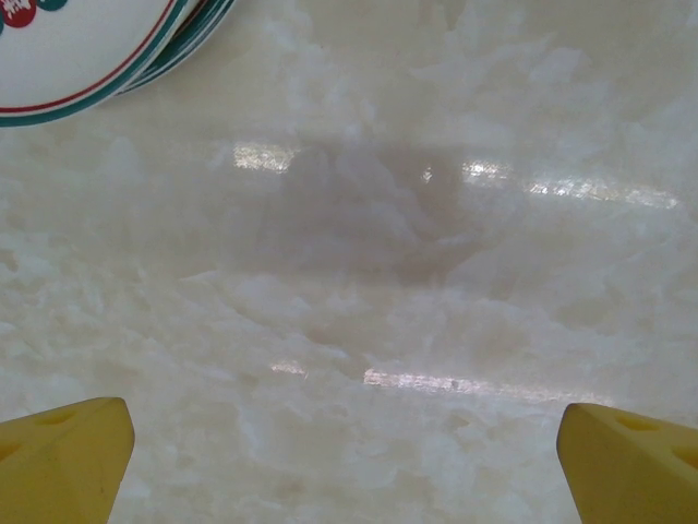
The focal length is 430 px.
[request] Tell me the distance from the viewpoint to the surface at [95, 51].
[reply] 15.7 centimeters
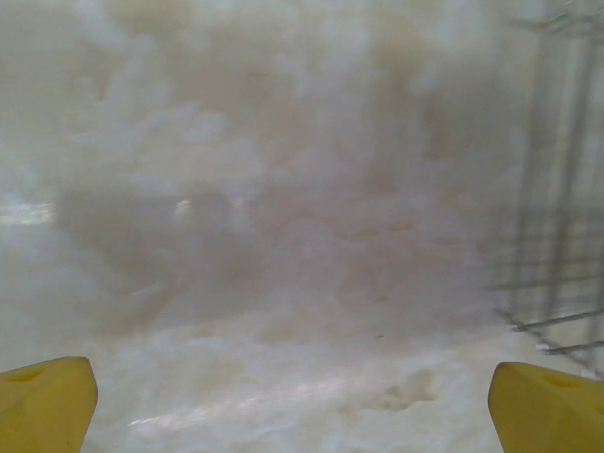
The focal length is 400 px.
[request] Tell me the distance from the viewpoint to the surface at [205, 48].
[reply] 18.7 centimeters
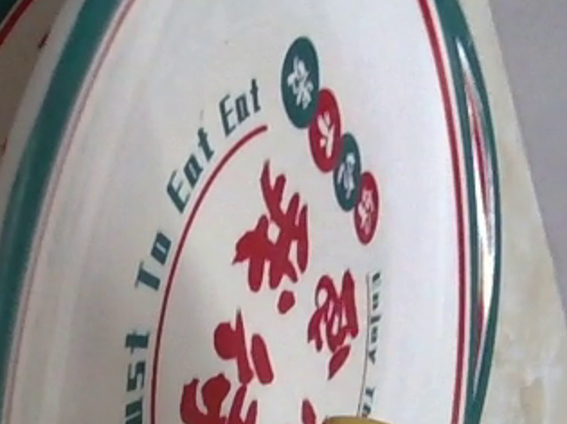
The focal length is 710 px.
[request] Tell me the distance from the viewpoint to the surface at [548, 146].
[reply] 32.3 centimeters
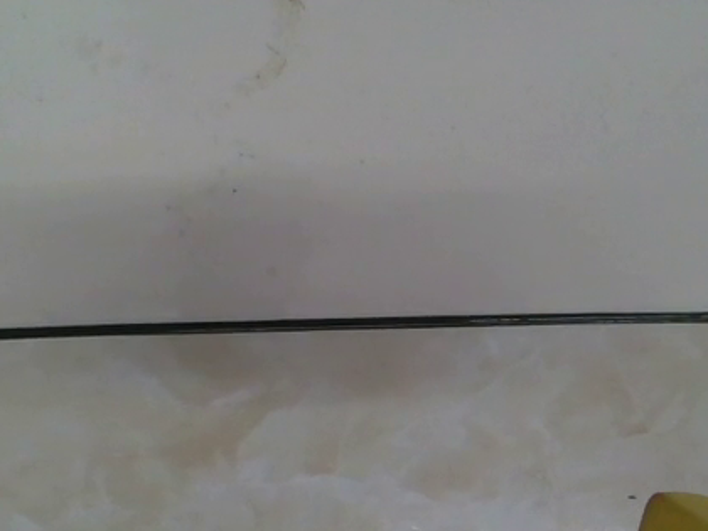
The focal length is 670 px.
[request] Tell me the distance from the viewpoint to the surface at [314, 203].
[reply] 17.6 centimeters
